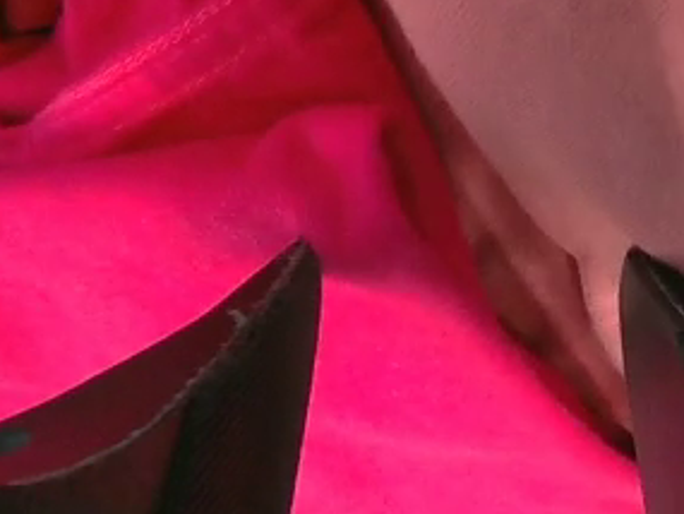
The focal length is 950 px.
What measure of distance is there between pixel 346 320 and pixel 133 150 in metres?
0.05

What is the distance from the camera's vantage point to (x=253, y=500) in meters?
0.11

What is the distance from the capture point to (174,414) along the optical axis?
87 millimetres

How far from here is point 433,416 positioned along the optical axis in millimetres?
181

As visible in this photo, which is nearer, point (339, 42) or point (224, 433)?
point (224, 433)

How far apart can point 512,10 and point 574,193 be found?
3.3 centimetres

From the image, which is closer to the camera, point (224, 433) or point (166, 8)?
point (224, 433)

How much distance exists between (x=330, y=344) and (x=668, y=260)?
67 mm

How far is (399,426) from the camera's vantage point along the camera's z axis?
0.18 metres

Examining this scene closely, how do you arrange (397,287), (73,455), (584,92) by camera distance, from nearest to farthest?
1. (73,455)
2. (584,92)
3. (397,287)

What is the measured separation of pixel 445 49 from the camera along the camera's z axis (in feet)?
0.40

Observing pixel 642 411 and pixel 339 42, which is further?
pixel 339 42

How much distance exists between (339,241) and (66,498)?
102mm

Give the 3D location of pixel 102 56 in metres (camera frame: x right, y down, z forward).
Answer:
(-0.042, -0.035, 0.171)

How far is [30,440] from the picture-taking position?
0.267ft

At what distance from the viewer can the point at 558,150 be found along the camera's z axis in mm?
123

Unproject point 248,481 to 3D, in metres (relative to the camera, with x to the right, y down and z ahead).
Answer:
(-0.009, 0.023, 0.104)

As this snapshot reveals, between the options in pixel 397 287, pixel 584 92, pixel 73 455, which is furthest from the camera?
pixel 397 287

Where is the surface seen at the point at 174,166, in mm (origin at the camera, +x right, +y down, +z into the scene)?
(-28, -15, 165)

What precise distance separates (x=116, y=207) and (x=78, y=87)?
22mm

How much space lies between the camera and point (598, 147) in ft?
0.39

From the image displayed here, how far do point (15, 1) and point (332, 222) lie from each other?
76 mm

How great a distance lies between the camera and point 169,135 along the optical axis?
17.0 centimetres
